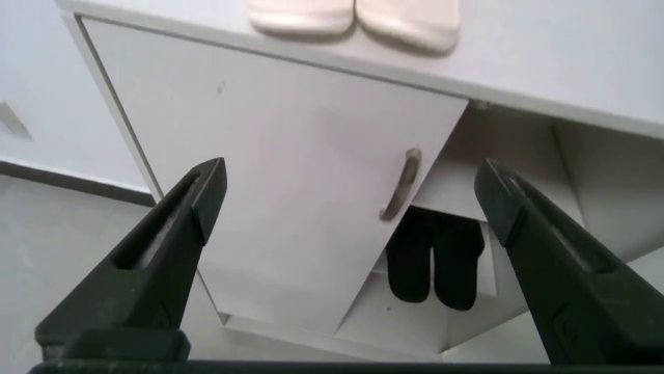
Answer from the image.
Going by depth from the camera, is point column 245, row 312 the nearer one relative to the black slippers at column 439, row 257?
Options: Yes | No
No
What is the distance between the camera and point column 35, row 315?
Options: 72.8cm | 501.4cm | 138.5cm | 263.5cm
72.8cm
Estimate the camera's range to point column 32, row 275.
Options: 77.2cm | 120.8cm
77.2cm
